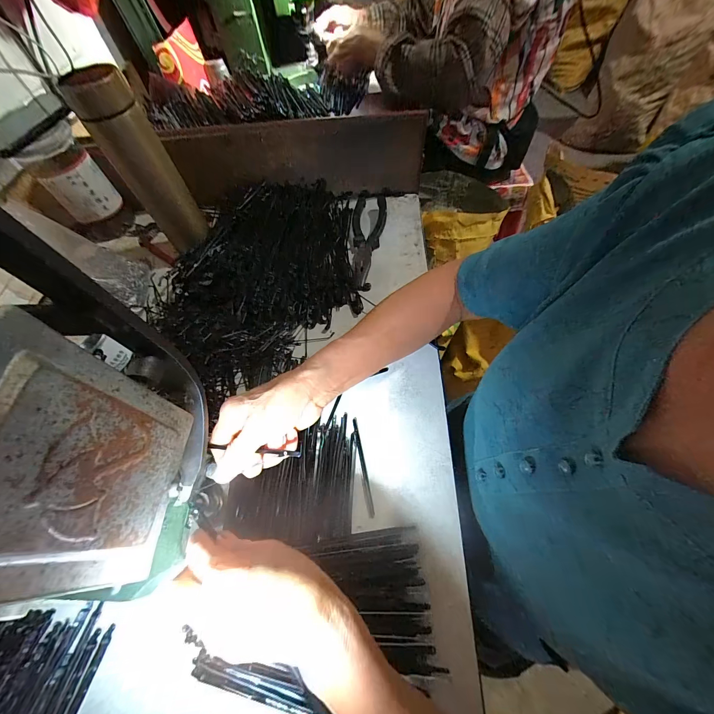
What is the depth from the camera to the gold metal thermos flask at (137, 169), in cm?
40.1
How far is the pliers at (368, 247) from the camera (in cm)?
48.6
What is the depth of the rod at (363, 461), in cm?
32.6
